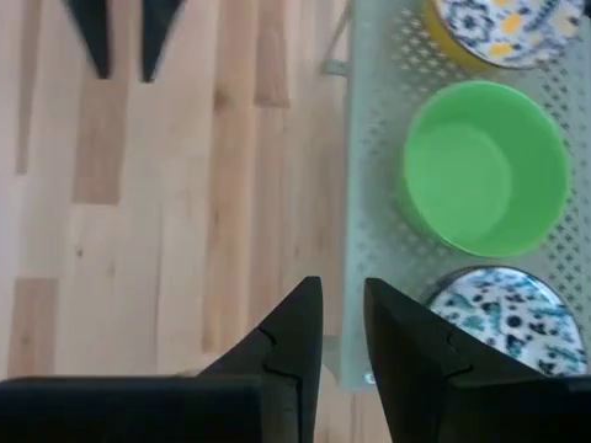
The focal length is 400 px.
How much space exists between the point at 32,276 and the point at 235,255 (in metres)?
0.196

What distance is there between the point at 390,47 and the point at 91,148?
1.004 ft

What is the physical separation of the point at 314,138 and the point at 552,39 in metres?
0.233

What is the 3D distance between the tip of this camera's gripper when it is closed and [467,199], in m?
0.226

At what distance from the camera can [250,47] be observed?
44.8 cm

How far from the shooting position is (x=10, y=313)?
38.1cm

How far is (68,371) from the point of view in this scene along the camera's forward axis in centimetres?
38.2

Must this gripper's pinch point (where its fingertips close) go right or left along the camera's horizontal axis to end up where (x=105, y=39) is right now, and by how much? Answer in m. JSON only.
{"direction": "left", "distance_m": 0.124}

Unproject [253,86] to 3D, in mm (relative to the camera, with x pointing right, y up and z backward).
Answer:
(-47, 149, -443)

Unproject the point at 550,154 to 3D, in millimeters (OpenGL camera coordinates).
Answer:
(179, 47, -275)

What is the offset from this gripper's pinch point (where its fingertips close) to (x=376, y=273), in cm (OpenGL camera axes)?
(4.8, -2.0, -18.9)

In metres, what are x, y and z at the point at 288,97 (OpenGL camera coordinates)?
(-0.007, 0.138, -0.448)

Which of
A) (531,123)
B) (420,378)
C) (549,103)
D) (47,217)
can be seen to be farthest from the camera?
(47,217)

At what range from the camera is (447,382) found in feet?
0.187

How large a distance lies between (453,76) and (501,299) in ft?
0.602

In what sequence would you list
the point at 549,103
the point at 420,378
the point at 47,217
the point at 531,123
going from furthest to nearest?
the point at 47,217 > the point at 549,103 > the point at 531,123 > the point at 420,378

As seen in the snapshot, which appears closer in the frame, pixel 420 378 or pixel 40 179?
pixel 420 378

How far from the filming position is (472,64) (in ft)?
1.028

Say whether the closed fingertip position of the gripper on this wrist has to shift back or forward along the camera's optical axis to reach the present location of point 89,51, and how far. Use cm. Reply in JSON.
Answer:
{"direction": "forward", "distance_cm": 12.2}

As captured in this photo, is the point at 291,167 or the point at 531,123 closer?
the point at 531,123

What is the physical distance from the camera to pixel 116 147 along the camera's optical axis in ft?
1.359

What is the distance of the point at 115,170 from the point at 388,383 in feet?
1.296

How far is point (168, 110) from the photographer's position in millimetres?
426

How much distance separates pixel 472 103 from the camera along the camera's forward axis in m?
0.284

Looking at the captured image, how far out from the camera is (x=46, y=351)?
1.251 ft

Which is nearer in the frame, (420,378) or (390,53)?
(420,378)

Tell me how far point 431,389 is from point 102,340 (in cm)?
39.9
